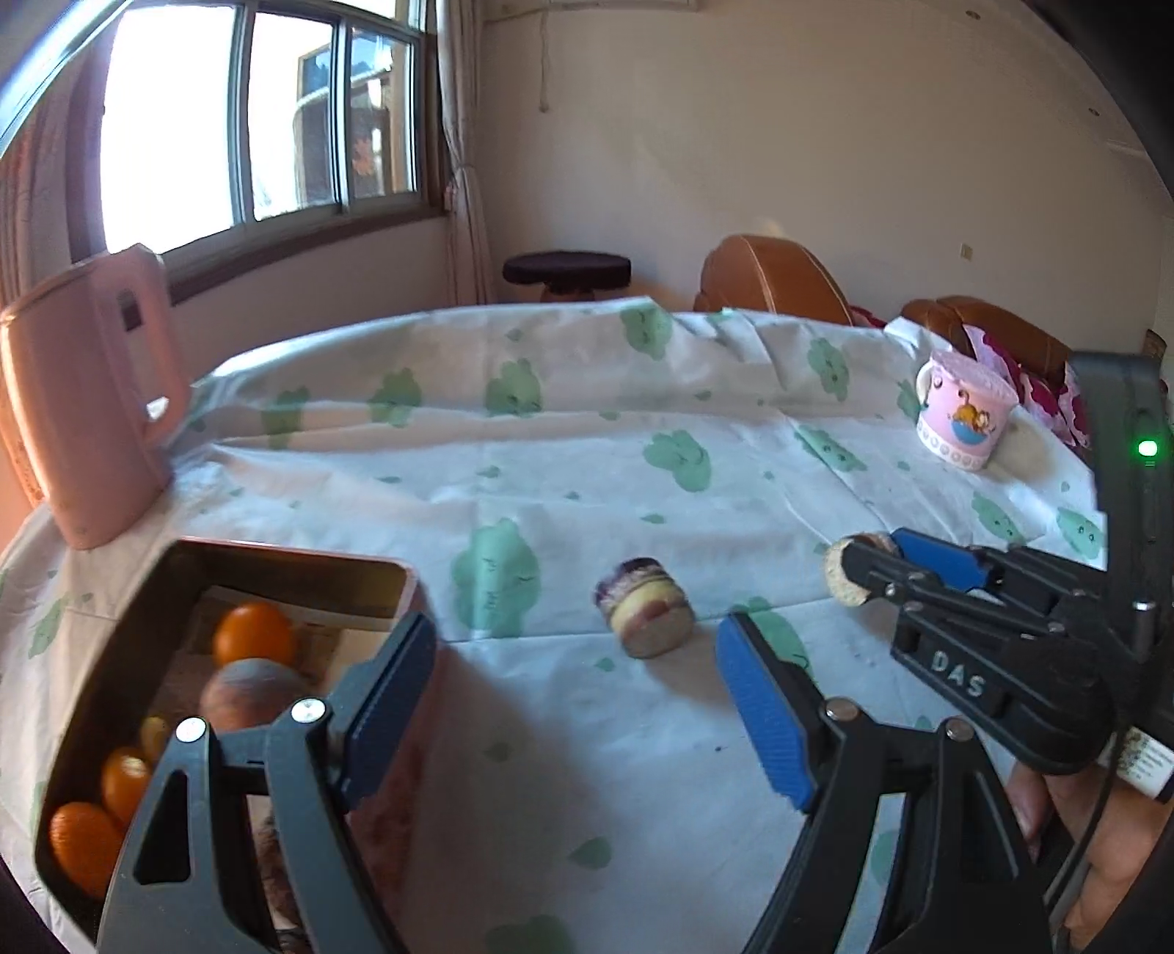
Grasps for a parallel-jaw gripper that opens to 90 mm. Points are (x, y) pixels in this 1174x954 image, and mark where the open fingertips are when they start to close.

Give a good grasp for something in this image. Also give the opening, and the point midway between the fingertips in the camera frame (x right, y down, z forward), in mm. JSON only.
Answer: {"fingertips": [[595, 559], [690, 693]], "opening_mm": 78, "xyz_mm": [27, 50, 182]}

